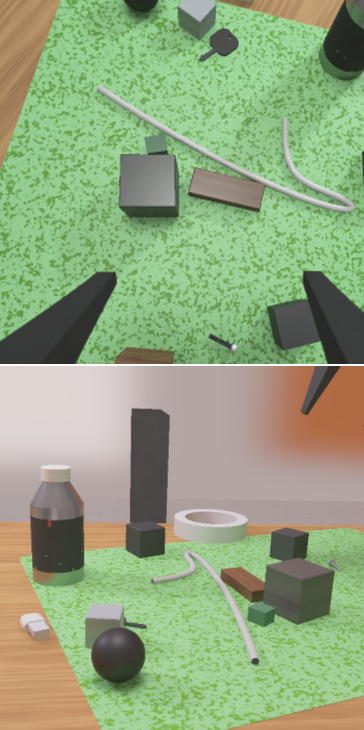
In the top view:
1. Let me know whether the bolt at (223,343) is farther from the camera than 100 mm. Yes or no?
yes
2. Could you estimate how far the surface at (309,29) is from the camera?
approx. 384 mm
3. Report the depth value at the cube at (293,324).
approx. 261 mm
